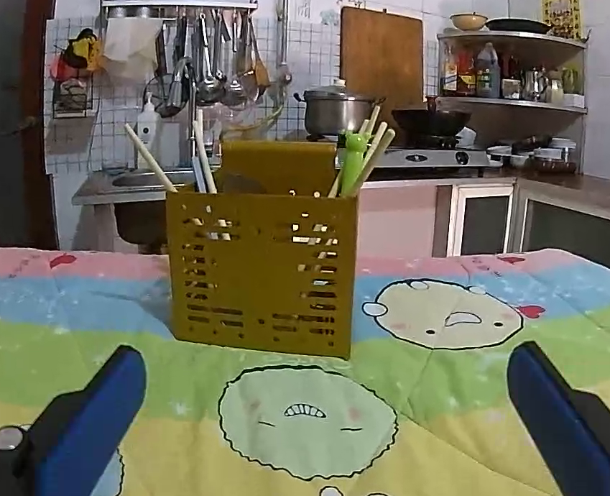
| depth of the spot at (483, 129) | 2.1 m. |
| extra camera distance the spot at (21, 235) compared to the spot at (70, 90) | 0.2 m. |
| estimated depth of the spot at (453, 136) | 1.6 m. |
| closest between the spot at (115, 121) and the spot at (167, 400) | The spot at (167, 400). |
